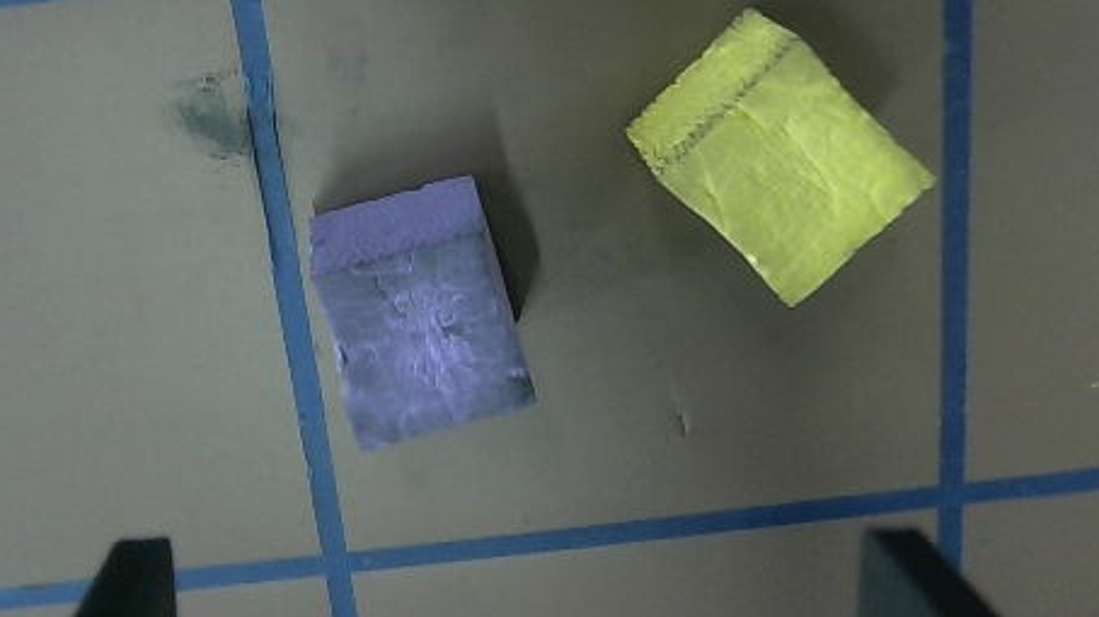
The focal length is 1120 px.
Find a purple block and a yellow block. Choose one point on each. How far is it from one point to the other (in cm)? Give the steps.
Purple block: at (405, 269), depth ~ 34.2 cm
Yellow block: at (756, 136), depth ~ 33.1 cm
Offset in the image plane ~ 11.2 cm
Depth offset = 34.2 - 33.1 = 1.1 cm
Total distance = sqrt(offset in the image plane**2 + depth offset**2) = sqrt(11.2**2 + 1.1**2) = 11.3 cm
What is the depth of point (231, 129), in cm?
38.8
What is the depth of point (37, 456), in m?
0.421
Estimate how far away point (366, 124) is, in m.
0.389
